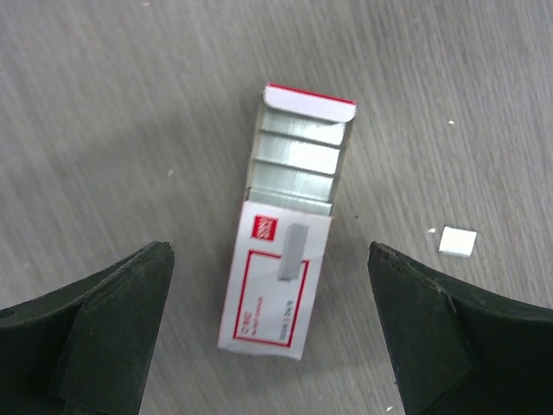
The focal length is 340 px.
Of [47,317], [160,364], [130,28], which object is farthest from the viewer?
[160,364]

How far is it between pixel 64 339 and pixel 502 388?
0.298 ft

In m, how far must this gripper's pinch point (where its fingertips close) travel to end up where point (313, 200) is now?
0.029

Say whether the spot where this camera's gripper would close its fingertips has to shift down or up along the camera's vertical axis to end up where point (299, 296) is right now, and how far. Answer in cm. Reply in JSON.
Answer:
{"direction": "down", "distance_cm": 2.0}

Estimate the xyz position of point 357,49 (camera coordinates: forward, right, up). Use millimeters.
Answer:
(144, 34, 68)

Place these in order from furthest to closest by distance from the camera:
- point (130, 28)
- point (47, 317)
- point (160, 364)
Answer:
point (160, 364), point (130, 28), point (47, 317)

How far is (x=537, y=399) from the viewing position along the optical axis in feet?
0.197

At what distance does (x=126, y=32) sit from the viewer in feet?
0.464

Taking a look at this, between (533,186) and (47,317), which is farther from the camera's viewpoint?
(533,186)

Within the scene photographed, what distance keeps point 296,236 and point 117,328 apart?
2.98 inches

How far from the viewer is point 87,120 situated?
14.7 centimetres

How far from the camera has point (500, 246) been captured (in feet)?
0.524

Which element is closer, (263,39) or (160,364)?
(263,39)

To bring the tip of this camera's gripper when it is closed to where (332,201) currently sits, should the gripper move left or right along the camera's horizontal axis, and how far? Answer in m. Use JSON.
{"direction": "right", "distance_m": 0.027}

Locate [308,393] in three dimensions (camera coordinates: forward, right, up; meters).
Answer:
(0.170, 0.016, -0.093)

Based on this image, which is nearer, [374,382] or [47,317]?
[47,317]

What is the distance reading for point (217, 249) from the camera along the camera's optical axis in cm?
15.7

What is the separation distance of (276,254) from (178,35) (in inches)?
4.00

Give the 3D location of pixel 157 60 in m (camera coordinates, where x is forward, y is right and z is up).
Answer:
(0.143, -0.051, 0.063)

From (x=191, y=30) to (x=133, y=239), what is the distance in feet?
0.311

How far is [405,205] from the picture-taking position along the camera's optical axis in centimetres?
15.5

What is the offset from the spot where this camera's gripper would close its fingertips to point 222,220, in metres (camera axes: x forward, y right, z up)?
(0.006, -0.022, 0.013)

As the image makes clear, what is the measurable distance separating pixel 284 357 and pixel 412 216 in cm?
9.2

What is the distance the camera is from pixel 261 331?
0.497 ft

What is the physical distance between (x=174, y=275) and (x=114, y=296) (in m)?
0.064

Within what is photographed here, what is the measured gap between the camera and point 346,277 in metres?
0.160

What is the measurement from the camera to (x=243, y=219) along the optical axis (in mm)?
144
